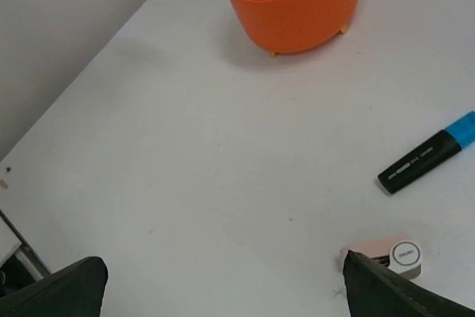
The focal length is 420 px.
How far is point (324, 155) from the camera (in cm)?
43.7
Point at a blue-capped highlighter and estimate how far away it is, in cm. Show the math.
Pixel: (473, 126)
Edge pixels: (426, 141), (440, 162)
Size in the image = sqrt((440 - 426)**2 + (162 - 141)**2) = 25 px
Actual size ~ 2.4 cm
Distance = focal length * actual size / size in the image = 420 * 2.4 / 25 = 40.3 cm
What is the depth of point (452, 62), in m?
0.429
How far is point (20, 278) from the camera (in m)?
0.523
